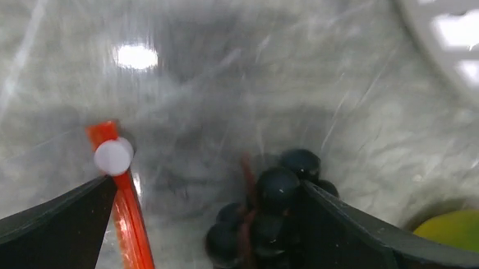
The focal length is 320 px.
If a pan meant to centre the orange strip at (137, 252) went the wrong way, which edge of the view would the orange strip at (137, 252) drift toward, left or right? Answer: Left
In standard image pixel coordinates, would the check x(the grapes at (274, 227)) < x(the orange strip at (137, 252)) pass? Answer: No
